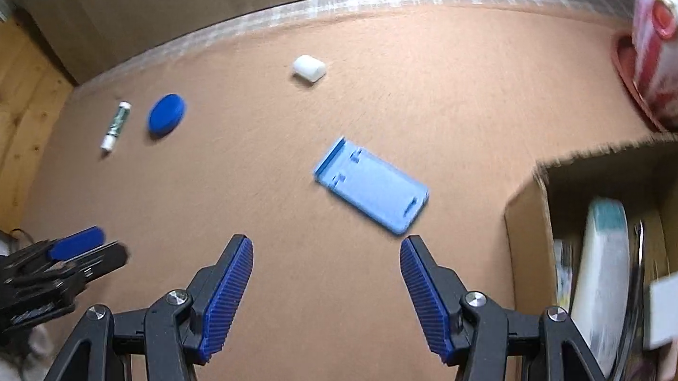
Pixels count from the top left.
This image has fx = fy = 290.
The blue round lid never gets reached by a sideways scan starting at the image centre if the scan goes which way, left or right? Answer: right
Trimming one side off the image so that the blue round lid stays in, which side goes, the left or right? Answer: right
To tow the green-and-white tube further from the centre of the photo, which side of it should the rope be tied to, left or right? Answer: left
